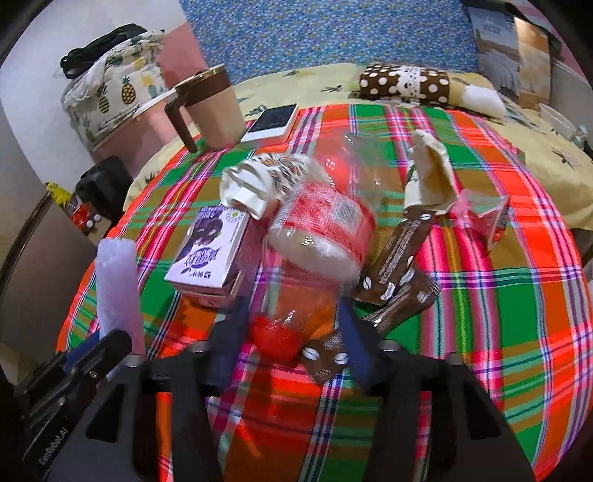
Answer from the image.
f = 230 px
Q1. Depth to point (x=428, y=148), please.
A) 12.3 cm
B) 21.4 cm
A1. A

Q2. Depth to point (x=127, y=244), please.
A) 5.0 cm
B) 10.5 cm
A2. B

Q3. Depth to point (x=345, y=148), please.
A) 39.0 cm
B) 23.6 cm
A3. B

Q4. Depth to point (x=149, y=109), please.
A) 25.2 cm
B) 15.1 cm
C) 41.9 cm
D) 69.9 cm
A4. D

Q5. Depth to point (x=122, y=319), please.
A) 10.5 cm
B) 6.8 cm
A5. A

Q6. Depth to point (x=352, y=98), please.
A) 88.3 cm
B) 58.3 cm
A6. B

